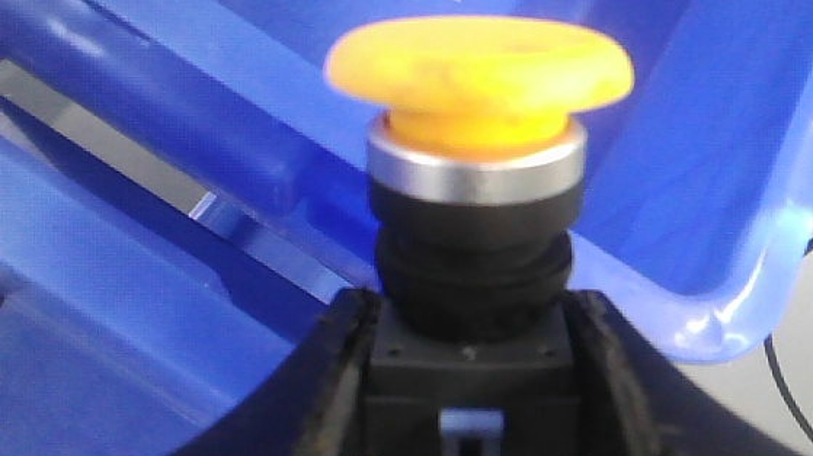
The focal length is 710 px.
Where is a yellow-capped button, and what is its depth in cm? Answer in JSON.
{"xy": [473, 86], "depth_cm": 8.8}
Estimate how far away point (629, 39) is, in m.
0.393
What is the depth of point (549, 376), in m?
0.100
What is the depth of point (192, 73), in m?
0.162
